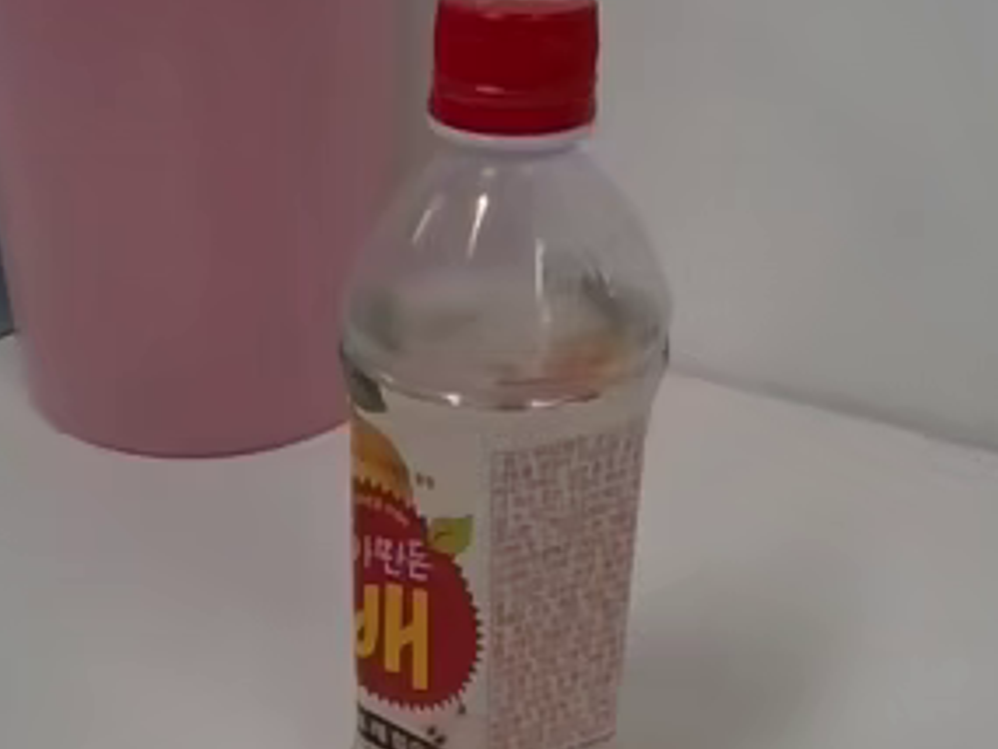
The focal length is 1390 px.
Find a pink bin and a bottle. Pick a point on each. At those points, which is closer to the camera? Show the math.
Pink bin: pixel (183, 71), depth ≈ 44.0 cm
Bottle: pixel (506, 351), depth ≈ 25.8 cm
Compare the depths: 25.8 < 44.0
Answer: bottle
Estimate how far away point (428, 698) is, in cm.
30.4
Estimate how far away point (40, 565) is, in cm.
45.4
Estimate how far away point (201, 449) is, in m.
0.511
